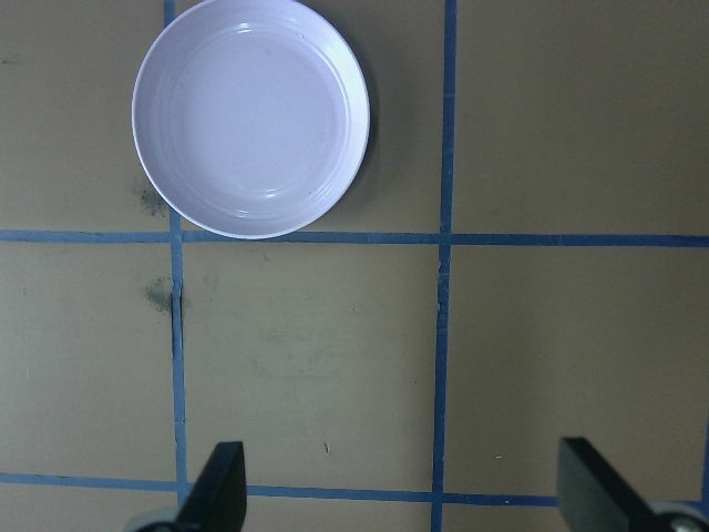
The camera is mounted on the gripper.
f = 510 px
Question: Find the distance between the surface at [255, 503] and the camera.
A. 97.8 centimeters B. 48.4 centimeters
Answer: B.

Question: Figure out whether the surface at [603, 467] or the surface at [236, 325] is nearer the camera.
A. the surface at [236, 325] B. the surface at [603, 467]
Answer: B.

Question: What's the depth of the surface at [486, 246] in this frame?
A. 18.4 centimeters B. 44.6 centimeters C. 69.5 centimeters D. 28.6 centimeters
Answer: B.

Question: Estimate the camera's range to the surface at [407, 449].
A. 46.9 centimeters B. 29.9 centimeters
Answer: A.

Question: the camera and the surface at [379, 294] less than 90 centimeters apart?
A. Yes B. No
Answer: A.

